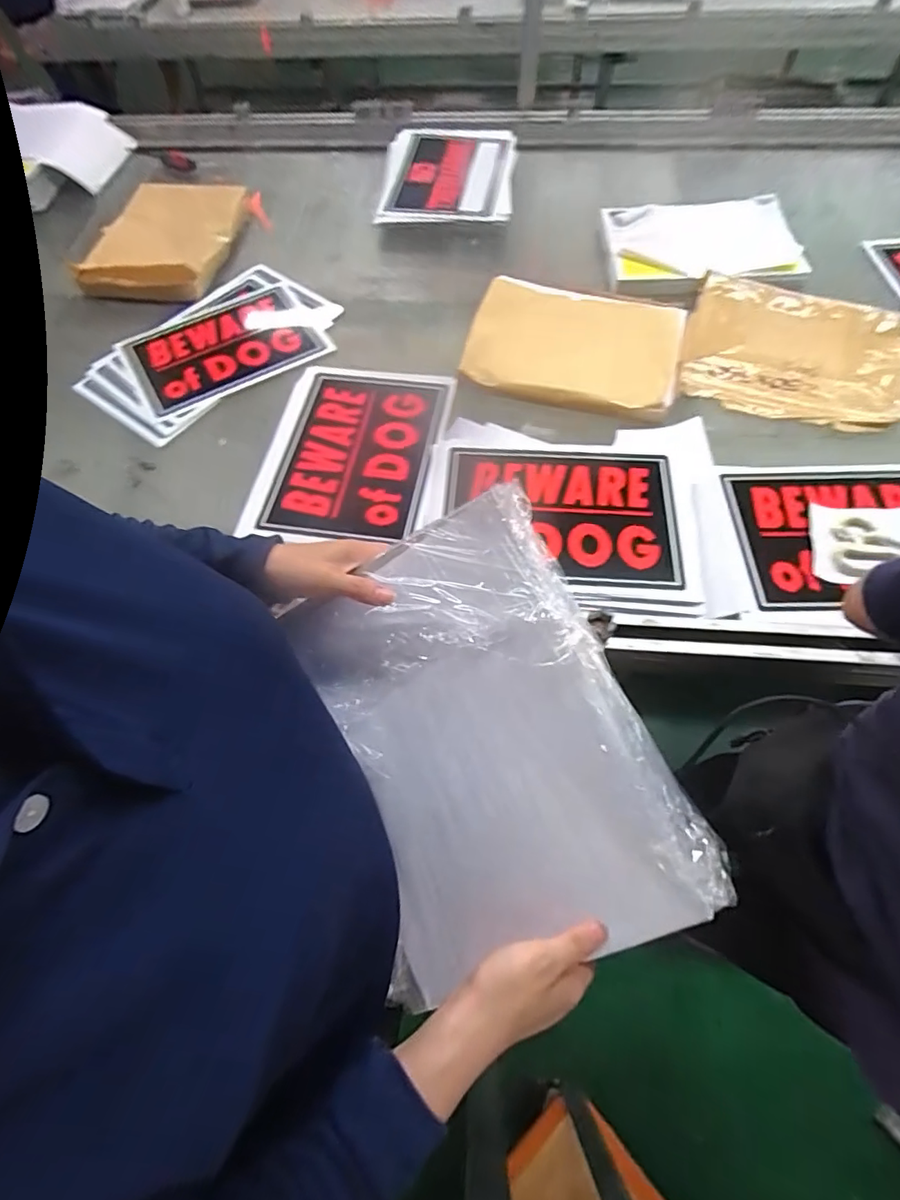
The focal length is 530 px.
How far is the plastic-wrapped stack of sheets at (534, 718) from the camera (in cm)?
43.7
